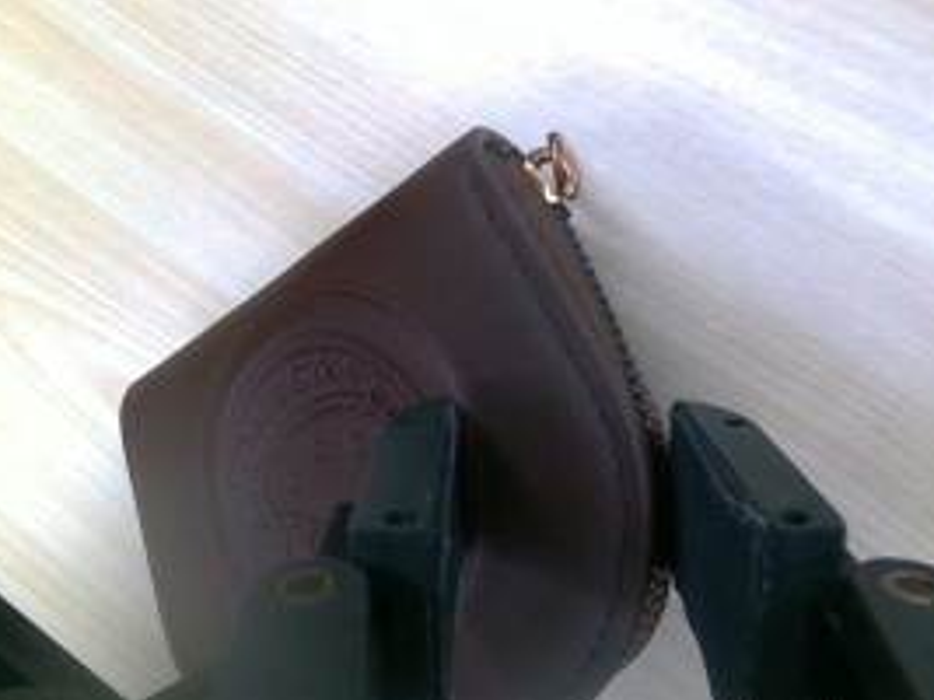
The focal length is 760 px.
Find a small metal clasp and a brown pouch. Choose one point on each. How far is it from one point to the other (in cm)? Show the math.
Small metal clasp: at (561, 190), depth ~ 14.8 cm
Brown pouch: at (442, 302), depth ~ 11.2 cm
Difference across the image ~ 3.4 cm
Depth difference = 14.8 - 11.2 = 3.6 cm
Straight-line distance = sqrt(difference across the image**2 + depth difference**2) = sqrt(3.4**2 + 3.6**2) = 5.0 cm
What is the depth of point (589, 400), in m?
0.10
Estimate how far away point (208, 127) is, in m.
0.17
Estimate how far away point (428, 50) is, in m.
0.15
